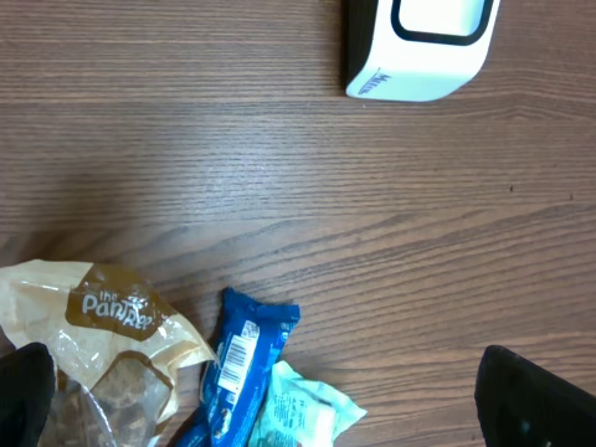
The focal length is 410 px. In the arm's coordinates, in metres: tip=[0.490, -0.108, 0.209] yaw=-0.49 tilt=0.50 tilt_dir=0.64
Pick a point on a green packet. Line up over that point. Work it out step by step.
Green packet: pixel (309, 411)
Spot straight below the gripper: (194, 266)
Offset right in the picture ≈ 0.078 m
Offset up in the picture ≈ -0.099 m
Picture right, in the arm's axes = (cos(yaw), sin(yaw)) = (cos(-0.49), sin(-0.49)) = (0.882, -0.471)
Picture up, in the arm's axes = (-sin(yaw), cos(yaw)) = (0.471, 0.882)
Move = offset right × picture right + offset up × picture up = 0.078 × (0.882, -0.471) + (-0.099) × (0.471, 0.882) = (0.022, -0.124) m
Target = tip + move = (0.490, -0.108) + (0.022, -0.124) = (0.512, -0.232) m
Distance to move = √(0.022² + (-0.124)²) = 0.126 m
Lined up before the move (within 0.02 m)? 0.126 ≥ 0.02, so no
